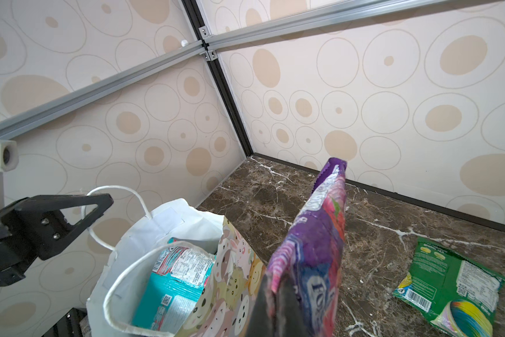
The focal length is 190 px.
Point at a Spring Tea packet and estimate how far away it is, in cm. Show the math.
Pixel: (448, 286)
Edges: (437, 327), (470, 259)
Size in the image = sqrt((470 - 437)^2 + (327 - 259)^2) = 76 px
True size ≈ 14.4 cm
Depth = focal length * true size / size in the image = 190 * 14.4 / 76 = 36.0 cm
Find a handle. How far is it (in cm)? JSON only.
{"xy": [128, 329], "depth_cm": 25.0}
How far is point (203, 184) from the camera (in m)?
0.787
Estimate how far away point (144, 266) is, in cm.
32.9
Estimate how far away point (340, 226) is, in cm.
11.2
